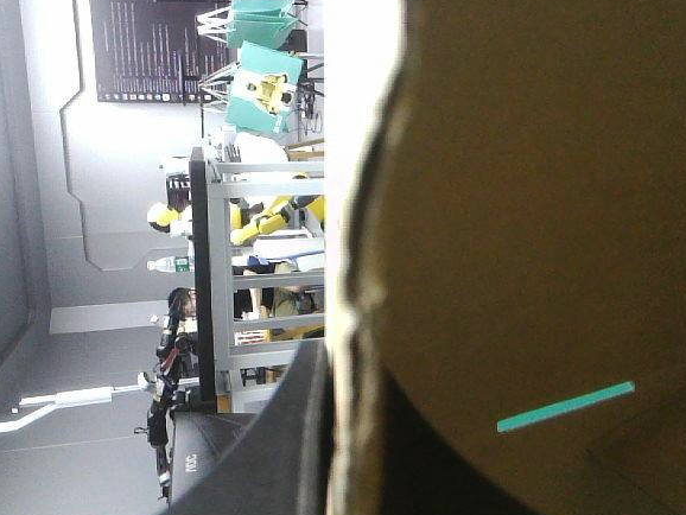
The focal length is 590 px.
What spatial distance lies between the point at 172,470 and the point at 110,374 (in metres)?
3.744

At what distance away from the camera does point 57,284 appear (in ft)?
18.297

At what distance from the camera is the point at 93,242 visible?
549.1cm

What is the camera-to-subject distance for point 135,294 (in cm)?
573.8

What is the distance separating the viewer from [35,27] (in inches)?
187.63

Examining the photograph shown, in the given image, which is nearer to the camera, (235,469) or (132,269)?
(235,469)

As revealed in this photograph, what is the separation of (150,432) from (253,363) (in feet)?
1.382

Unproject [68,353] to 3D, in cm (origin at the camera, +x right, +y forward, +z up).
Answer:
(-245.5, 529.3, -85.2)

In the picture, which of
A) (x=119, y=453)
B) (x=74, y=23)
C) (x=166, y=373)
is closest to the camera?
(x=166, y=373)

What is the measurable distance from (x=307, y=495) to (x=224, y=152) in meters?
3.428

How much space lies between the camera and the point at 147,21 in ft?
15.801

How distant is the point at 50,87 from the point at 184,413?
13.722 ft

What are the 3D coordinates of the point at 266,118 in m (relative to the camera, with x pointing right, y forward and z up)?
(-0.427, 3.237, 0.781)

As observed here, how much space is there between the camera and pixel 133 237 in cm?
551.8

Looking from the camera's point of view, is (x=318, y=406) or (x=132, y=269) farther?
(x=132, y=269)

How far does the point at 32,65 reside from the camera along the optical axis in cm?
487.3

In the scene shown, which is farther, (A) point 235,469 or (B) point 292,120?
(B) point 292,120

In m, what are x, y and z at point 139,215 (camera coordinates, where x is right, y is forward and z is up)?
(-1.895, 5.436, 0.394)

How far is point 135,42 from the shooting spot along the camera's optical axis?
15.919 ft

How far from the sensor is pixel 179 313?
8.760 ft

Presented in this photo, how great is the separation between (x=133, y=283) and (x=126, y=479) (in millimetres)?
2379

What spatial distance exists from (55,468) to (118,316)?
2.161 metres

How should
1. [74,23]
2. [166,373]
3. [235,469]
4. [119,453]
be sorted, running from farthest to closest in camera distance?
[74,23]
[119,453]
[166,373]
[235,469]
